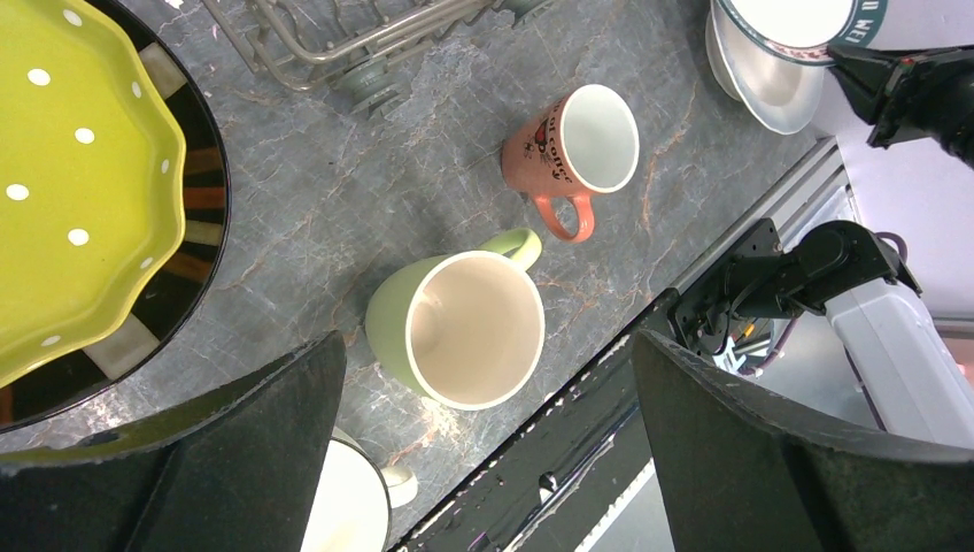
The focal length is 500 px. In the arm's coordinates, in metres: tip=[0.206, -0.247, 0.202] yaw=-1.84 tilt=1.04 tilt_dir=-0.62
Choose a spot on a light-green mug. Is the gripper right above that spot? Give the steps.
Light-green mug: at (455, 315)
Spot straight below the gripper: (338, 324)
Gap right in the image ≈ 0.072 m
Gap up in the image ≈ 0.004 m
Image right, in the arm's axes = (cos(yaw), sin(yaw)) = (cos(-1.84), sin(-1.84)) = (-0.266, -0.964)
Image up, in the arm's axes = (-sin(yaw), cos(yaw)) = (0.964, -0.266)
Move = gap right * image right + gap up * image up = 0.072 * (-0.266, -0.964) + 0.004 * (0.964, -0.266) = (-0.015, -0.070) m
Target = tip + move = (0.206, -0.247) + (-0.015, -0.070) = (0.191, -0.317) m
Length of the move = sqrt((-0.015)^2 + (-0.070)^2) = 0.072 m
Lined up (within 0.02 m)? 0.072 >= 0.02, so no
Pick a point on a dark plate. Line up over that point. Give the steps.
Dark plate: at (69, 380)
Spot straight below the gripper: (338, 324)
Gap right in the image ≈ -0.129 m
Gap up in the image ≈ -0.023 m
Image right, in the arm's axes = (cos(yaw), sin(yaw)) = (cos(-1.84), sin(-1.84)) = (-0.266, -0.964)
Image up, in the arm's axes = (-sin(yaw), cos(yaw)) = (0.964, -0.266)
Move = gap right * image right + gap up * image up = -0.129 * (-0.266, -0.964) + (-0.023) * (0.964, -0.266) = (0.012, 0.130) m
Target = tip + move = (0.206, -0.247) + (0.012, 0.130) = (0.218, -0.117) m
Length of the move = sqrt(0.012^2 + 0.130^2) = 0.131 m
Lined up already (within 0.02 m)? 0.131 >= 0.02, so no
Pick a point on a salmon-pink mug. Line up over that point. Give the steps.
Salmon-pink mug: at (553, 144)
Spot straight below the gripper: (338, 324)
Gap right in the image ≈ 0.112 m
Gap up in the image ≈ 0.111 m
Image right, in the arm's axes = (cos(yaw), sin(yaw)) = (cos(-1.84), sin(-1.84)) = (-0.266, -0.964)
Image up, in the arm's axes = (-sin(yaw), cos(yaw)) = (0.964, -0.266)
Move = gap right * image right + gap up * image up = 0.112 * (-0.266, -0.964) + 0.111 * (0.964, -0.266) = (0.077, -0.137) m
Target = tip + move = (0.206, -0.247) + (0.077, -0.137) = (0.283, -0.384) m
Length of the move = sqrt(0.077^2 + (-0.137)^2) = 0.157 m
Lined up already (within 0.02 m)? 0.157 >= 0.02, so no
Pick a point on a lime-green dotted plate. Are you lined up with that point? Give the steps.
Lime-green dotted plate: at (92, 143)
Spot straight below the gripper: (338, 324)
Gap right in the image ≈ -0.122 m
Gap up in the image ≈ 0.089 m
Image right, in the arm's axes = (cos(yaw), sin(yaw)) = (cos(-1.84), sin(-1.84)) = (-0.266, -0.964)
Image up, in the arm's axes = (-sin(yaw), cos(yaw)) = (0.964, -0.266)
Move = gap right * image right + gap up * image up = -0.122 * (-0.266, -0.964) + 0.089 * (0.964, -0.266) = (0.118, 0.094) m
Target = tip + move = (0.206, -0.247) + (0.118, 0.094) = (0.324, -0.153) m
Length of the move = sqrt(0.118^2 + 0.094^2) = 0.151 m
Lined up (within 0.02 m)? 0.151 >= 0.02, so no
